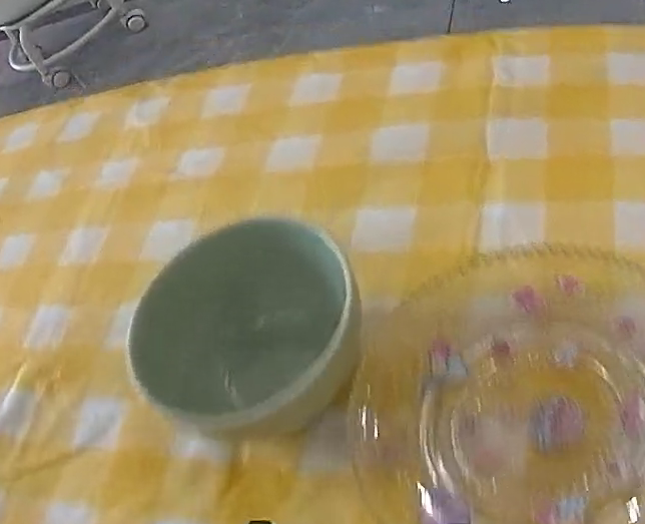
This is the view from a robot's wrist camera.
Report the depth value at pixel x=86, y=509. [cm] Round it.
about 32 cm
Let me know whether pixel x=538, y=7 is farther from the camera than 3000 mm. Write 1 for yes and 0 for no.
0
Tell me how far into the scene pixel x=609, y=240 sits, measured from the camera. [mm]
about 316 mm
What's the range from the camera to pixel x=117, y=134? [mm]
about 495 mm
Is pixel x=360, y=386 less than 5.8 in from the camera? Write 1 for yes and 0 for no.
0
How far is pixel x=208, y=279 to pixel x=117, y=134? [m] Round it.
about 0.22 m
